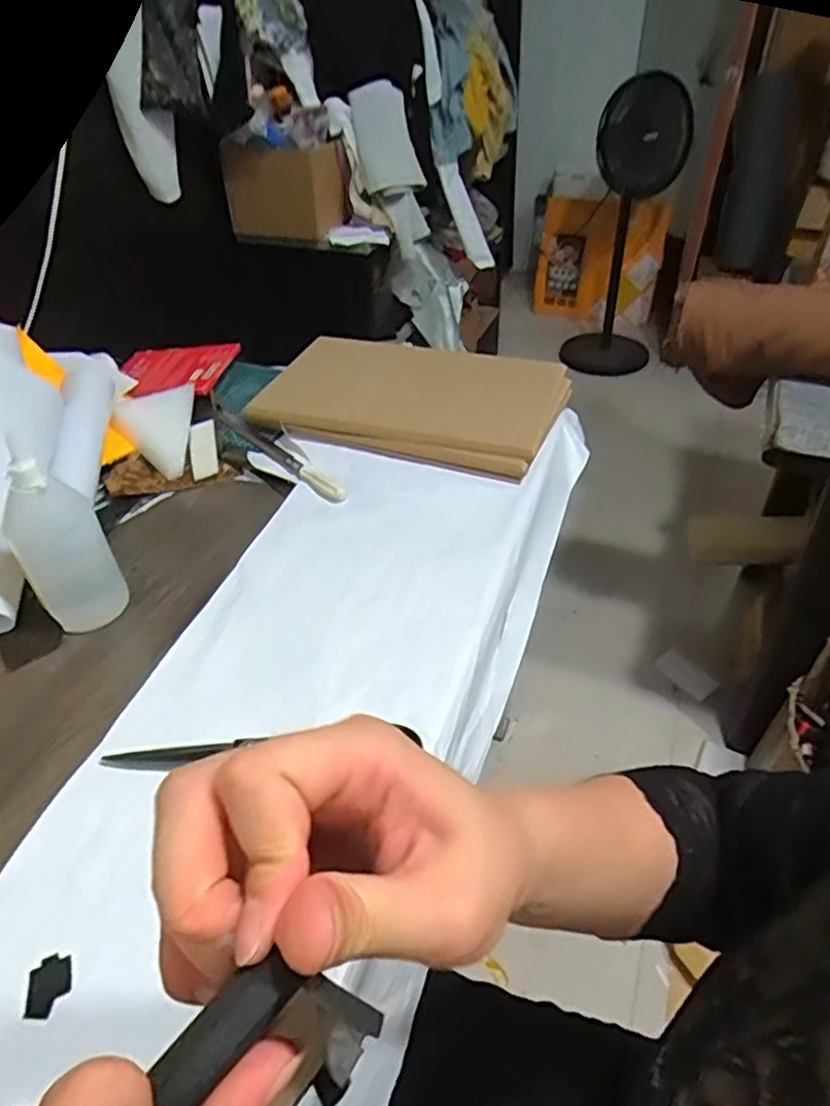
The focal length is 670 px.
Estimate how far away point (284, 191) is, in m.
1.276
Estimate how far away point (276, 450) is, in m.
0.875
